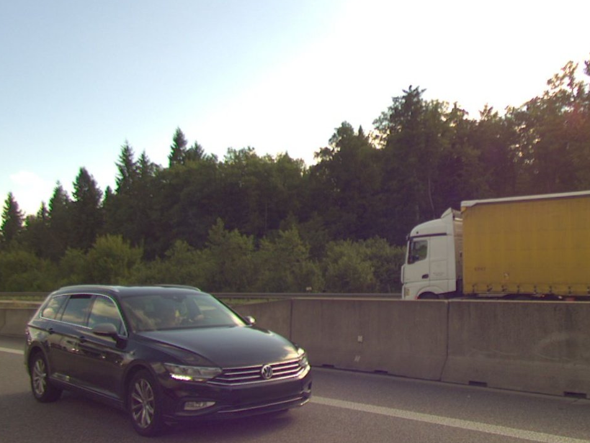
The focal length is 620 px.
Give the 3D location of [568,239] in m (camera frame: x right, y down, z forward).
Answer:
(8.33, 0.50, 17.99)

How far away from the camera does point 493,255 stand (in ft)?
65.1

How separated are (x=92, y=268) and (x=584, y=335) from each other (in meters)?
62.9

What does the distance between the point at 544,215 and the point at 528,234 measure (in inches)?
29.5

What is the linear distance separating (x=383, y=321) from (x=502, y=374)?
89.9 inches

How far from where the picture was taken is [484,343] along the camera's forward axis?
835 cm

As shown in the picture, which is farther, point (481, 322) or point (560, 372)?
point (481, 322)

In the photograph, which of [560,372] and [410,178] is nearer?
[560,372]

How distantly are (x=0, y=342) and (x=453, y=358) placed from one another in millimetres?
14457

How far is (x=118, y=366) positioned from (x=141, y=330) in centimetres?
136

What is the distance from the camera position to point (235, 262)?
51.5m

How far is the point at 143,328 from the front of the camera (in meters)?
8.14

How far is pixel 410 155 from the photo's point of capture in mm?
78297

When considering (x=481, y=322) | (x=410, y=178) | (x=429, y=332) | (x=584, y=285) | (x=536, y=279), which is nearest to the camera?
(x=481, y=322)

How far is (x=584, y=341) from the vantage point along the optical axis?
24.0ft

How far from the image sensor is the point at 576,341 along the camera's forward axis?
7367mm

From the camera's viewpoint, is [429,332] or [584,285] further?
[584,285]

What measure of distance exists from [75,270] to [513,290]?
65993 millimetres

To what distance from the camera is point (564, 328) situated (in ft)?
24.7

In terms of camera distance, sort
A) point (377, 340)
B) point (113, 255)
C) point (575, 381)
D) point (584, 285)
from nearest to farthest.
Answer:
point (575, 381)
point (377, 340)
point (584, 285)
point (113, 255)

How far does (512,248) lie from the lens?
1929 cm

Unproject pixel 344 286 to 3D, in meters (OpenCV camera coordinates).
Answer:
(3.30, 4.13, 40.07)

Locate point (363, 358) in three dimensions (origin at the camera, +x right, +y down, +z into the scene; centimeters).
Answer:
(113, 218, 996)
